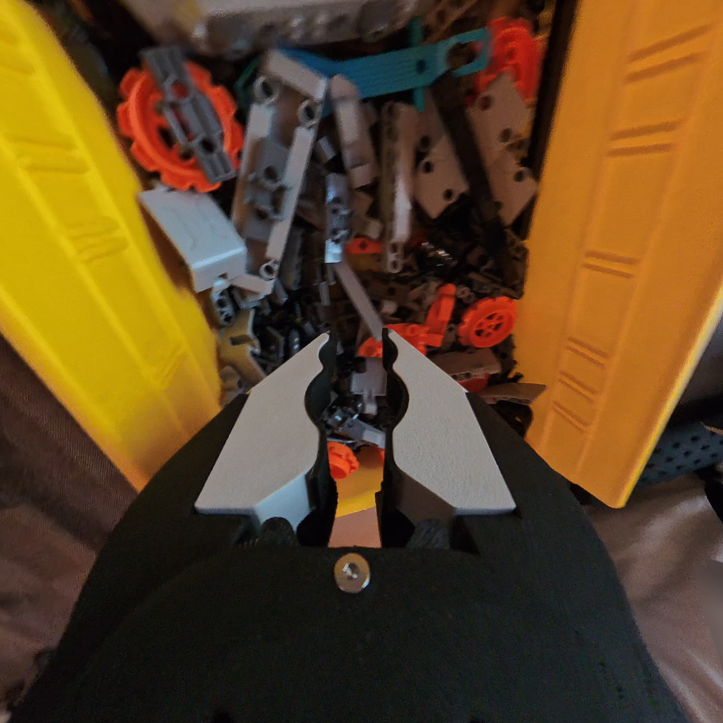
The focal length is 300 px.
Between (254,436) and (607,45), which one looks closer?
(254,436)

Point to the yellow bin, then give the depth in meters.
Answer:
(610, 273), 0.141 meters

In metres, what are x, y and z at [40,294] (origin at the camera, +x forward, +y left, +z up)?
(0.074, 0.079, 0.016)

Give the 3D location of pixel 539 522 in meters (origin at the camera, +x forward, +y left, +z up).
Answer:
(0.061, -0.036, -0.032)

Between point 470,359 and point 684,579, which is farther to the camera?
point 684,579

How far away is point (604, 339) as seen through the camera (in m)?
0.152

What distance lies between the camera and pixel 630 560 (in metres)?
0.322

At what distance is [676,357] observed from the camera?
0.416ft

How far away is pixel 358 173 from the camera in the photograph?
137 mm

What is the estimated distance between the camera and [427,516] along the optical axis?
0.068 m

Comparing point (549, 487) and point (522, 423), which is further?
point (522, 423)

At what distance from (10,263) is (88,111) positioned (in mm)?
69

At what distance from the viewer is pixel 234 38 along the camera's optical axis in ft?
0.320

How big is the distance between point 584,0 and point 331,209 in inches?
4.95

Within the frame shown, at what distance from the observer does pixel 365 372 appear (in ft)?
0.627

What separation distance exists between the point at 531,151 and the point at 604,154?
35mm

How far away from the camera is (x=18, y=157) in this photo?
0.245 ft

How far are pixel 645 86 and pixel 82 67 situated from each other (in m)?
0.193
